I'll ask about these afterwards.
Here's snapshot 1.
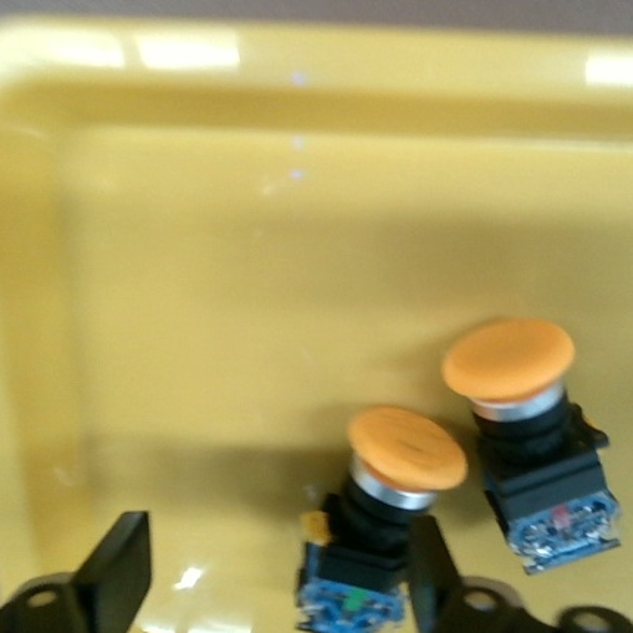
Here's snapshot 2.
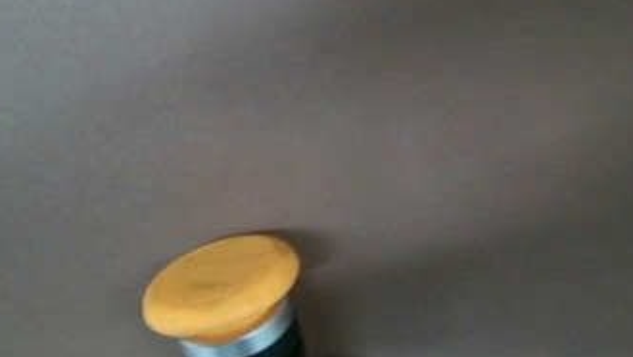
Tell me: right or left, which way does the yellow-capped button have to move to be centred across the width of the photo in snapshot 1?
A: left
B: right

A

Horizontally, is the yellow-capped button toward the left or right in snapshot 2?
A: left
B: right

A

